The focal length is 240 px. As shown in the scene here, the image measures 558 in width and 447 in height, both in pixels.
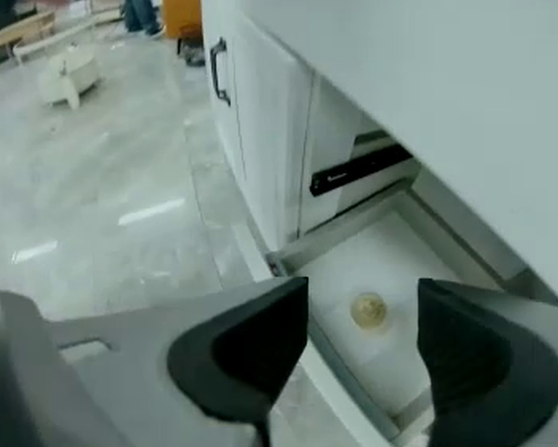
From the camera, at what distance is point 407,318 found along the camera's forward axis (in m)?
0.282

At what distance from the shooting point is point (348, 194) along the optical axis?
0.292 m

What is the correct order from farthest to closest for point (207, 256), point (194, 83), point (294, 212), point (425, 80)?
1. point (194, 83)
2. point (207, 256)
3. point (294, 212)
4. point (425, 80)

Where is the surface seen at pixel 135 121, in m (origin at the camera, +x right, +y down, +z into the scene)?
(-0.773, -0.477, 1.177)

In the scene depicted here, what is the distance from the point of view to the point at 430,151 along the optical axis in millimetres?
66

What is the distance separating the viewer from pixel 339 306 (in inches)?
12.23

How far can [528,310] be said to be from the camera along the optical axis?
0.043 metres

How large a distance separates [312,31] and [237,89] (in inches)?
9.51

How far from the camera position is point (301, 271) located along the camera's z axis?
0.338m

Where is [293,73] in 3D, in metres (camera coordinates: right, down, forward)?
(0.005, -0.099, 0.143)

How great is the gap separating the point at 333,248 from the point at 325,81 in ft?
0.800

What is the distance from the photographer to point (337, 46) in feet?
0.278

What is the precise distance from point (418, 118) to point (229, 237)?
2.573 ft

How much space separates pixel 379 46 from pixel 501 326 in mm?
94

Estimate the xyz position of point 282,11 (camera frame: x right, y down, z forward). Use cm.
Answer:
(-0.7, -13.0, 11.8)

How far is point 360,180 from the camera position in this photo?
0.908ft

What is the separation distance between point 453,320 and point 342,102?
0.165m

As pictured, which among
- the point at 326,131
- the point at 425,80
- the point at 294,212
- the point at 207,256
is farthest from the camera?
the point at 207,256

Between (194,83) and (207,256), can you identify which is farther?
(194,83)

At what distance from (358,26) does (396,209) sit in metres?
0.324

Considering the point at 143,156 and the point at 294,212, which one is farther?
the point at 143,156

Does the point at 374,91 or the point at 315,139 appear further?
the point at 315,139

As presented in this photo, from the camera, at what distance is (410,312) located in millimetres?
285
